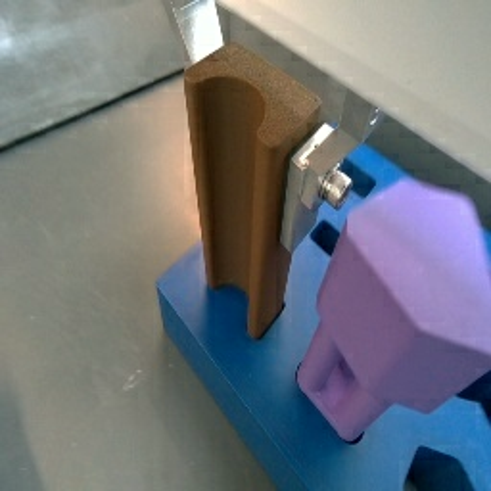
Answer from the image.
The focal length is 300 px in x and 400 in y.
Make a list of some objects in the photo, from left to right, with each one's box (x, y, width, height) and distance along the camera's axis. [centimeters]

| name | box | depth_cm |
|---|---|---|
| blue board with holes | [157, 146, 334, 345] | 18.0 |
| purple plastic block | [297, 180, 194, 261] | 9.8 |

